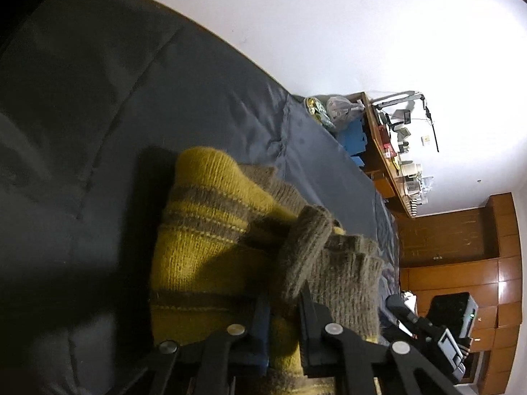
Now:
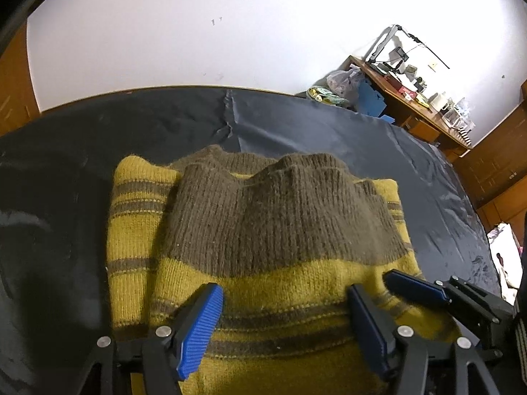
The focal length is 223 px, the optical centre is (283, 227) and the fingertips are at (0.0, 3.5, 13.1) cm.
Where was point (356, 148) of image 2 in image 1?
[350, 203]
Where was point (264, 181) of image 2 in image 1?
[336, 253]
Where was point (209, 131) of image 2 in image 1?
[265, 139]
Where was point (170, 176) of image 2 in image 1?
[266, 203]
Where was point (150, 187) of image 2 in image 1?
[241, 211]
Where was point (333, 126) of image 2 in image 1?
[346, 179]
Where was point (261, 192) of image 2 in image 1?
[335, 264]
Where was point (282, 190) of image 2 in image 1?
[352, 272]
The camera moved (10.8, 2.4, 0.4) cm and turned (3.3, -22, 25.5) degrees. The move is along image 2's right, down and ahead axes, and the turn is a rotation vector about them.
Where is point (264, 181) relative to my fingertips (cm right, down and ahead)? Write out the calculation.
In image 1: (336, 253)
Lens distortion: small
Corrected for the turn = (336, 253) rotated by (-3.3, 22, -25.5) degrees = (450, 220)
Parallax in x = 450 − 264 = 186 px
Pixels from centre = 450 − 283 = 167 px
Depth = (focal length × move right − pixels from centre × move ahead) / parallax = (223 × 10.8 − 167 × 0.4) / 186 = (2408.4 − 66.8) / 186 = 2341.6 / 186 = 12.6 cm
Right of the camera = (x − centre x) × depth / focal length = (264 − 283) × 12.6 / 223 = -1.1 cm
Down from the camera = (y − centre y) × depth / focal length = (181 − 227) × 12.6 / 223 = -2.6 cm
Offset = (right, down, depth) − fingertips = (-1.1, -2.6, 12.6) − (0.0, 3.5, 13.1) = (-1.1, -6.1, -0.5) cm
Between the fingers? no
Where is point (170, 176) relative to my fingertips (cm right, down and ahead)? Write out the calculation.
In image 1: (266, 203)
Lens distortion: noticeable, but triangulation still works here
Corrected for the turn = (266, 203) rotated by (-3.3, 22, -25.5) degrees = (345, 206)
Parallax in x = 345 − 170 = 175 px
Pixels from centre = 345 − 283 = 62 px
Depth = (focal length × move right − pixels from centre × move ahead) / parallax = (223 × 10.8 − 62 × 0.4) / 175 = (2408.4 − 24.8) / 175 = 2383.6 / 175 = 13.6 cm
Right of the camera ≈ -7.7 cm
Down from the camera ≈ -3.6 cm
Offset = (right, down, depth) − fingertips = (-7.7, -3.6, 13.6) − (0.0, 3.5, 13.1) = (-7.7, -7.1, 0.5) cm
Between the fingers? no
